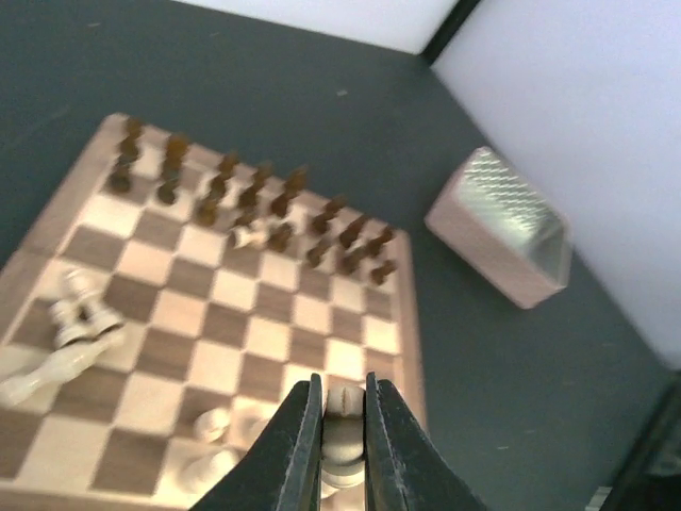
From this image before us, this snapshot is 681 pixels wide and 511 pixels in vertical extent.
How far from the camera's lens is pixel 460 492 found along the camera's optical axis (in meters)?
0.05

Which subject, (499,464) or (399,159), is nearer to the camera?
(499,464)

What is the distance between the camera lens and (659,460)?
468 millimetres

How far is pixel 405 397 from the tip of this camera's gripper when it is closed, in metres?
0.24

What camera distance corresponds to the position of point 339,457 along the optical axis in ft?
0.29

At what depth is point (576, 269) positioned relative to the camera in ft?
2.13

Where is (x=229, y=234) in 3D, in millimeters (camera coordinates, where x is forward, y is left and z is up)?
(321, 87, 18)

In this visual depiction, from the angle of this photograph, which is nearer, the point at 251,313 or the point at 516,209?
the point at 251,313

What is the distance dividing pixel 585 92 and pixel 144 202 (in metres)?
0.70

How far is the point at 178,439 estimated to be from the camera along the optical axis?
22.9 centimetres

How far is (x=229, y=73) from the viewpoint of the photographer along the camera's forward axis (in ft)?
1.56

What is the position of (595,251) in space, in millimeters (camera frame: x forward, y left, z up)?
(703, -430, 11)

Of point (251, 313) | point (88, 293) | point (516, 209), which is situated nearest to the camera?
point (88, 293)

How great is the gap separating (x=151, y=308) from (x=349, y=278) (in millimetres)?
160

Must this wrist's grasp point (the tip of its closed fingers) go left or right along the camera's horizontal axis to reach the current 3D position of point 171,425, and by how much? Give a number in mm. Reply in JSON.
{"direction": "left", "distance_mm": 96}

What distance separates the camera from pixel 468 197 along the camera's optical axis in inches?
23.21

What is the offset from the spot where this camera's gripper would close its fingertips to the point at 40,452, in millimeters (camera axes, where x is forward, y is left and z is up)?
(102, 145, -60)

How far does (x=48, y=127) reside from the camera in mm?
322

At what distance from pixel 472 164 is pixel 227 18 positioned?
389 mm

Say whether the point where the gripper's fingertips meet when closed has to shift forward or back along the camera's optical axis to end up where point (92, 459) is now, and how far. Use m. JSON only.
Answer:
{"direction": "forward", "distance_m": 0.110}

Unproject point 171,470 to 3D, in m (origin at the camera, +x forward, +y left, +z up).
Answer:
(0.220, 0.091, -0.113)

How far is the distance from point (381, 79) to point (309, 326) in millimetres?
504

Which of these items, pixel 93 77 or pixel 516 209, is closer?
pixel 93 77

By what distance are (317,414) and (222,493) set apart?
0.03m

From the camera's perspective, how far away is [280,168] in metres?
0.43

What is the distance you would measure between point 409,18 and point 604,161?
431 millimetres

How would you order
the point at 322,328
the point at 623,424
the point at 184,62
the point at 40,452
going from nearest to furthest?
the point at 40,452, the point at 322,328, the point at 184,62, the point at 623,424
